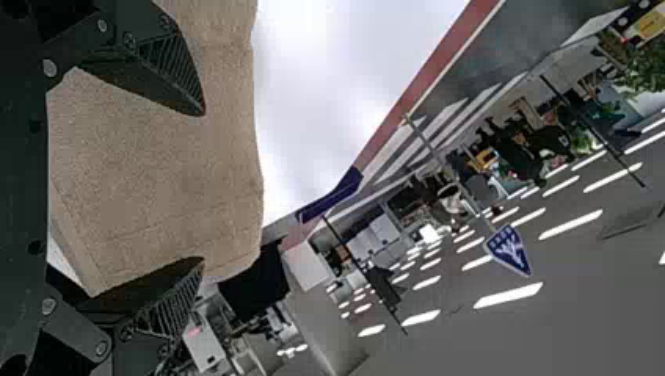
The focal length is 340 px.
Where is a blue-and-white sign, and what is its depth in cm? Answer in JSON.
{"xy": [504, 246], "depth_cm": 320.1}
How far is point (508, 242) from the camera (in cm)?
324.8
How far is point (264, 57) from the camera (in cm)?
33.1
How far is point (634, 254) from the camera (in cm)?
404.1
